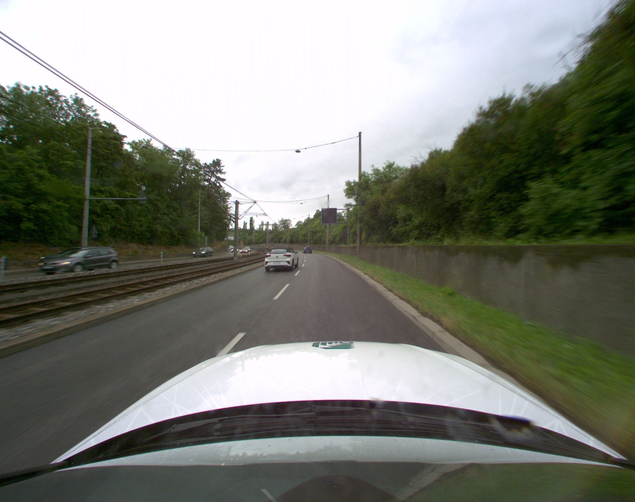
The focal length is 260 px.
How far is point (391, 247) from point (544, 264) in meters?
8.79

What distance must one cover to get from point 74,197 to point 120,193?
558 cm

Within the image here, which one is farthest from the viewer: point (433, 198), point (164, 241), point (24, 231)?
point (164, 241)

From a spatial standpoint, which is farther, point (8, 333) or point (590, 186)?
point (8, 333)

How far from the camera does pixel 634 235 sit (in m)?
3.28

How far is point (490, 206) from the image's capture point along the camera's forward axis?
758 centimetres

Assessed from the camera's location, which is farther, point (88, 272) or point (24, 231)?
point (24, 231)

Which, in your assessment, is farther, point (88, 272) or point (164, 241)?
point (164, 241)

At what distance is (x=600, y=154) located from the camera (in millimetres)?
4787

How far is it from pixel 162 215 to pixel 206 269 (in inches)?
868

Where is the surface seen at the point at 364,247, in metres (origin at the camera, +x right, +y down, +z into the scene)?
(3.83, -0.26, 20.34)

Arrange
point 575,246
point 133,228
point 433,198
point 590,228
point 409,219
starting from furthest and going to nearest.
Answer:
point 133,228
point 409,219
point 433,198
point 590,228
point 575,246

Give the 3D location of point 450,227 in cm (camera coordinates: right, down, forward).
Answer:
(578, -98, 1073)

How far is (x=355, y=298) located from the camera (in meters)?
7.50

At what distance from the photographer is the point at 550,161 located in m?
6.45

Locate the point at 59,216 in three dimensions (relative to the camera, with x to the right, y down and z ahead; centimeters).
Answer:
(-2149, -290, 2240)

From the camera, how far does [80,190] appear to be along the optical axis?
78.5ft

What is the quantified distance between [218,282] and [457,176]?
34.9 feet

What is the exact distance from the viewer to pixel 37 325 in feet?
16.8

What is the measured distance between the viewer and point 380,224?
1909 cm

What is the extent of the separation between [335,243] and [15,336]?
142ft

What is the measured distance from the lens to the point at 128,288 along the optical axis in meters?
10.5

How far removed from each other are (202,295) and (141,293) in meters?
2.31
